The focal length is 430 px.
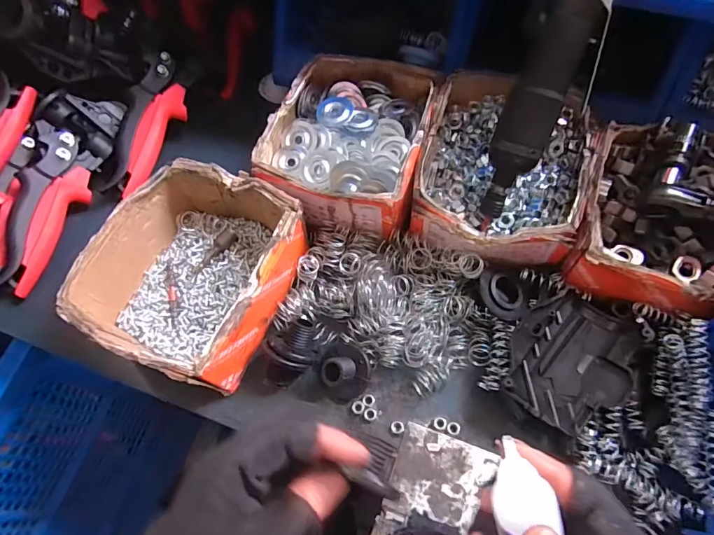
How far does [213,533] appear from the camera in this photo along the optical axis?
19.3 centimetres

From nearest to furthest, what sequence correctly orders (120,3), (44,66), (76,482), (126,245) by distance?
(126,245) < (44,66) < (120,3) < (76,482)

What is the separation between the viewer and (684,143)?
1.095 ft

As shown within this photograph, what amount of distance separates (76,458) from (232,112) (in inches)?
19.94

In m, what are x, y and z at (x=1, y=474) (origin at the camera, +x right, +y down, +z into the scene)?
(-0.401, 0.233, 0.483)

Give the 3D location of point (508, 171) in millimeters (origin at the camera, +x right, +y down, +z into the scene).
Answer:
(122, -77, 345)

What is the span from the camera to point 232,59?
519mm

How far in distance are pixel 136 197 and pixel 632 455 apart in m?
0.434

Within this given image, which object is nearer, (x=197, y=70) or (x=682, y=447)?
(x=682, y=447)

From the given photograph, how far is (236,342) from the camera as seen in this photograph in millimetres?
319

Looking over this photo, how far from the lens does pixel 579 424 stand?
0.299 meters

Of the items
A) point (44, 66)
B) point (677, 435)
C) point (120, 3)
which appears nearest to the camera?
point (677, 435)

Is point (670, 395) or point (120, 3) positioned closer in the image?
point (670, 395)

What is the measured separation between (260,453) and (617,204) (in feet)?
1.109

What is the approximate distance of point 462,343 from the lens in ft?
1.153

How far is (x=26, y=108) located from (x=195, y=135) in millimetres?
158

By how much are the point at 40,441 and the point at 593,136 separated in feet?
2.247

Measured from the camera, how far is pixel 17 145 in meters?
0.420

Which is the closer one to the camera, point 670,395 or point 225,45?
point 670,395

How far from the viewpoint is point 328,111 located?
1.369 ft

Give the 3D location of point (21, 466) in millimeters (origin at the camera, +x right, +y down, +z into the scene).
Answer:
(-396, 235, 507)

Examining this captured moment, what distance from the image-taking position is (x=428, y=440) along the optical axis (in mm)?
326

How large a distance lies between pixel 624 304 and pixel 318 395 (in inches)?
9.94
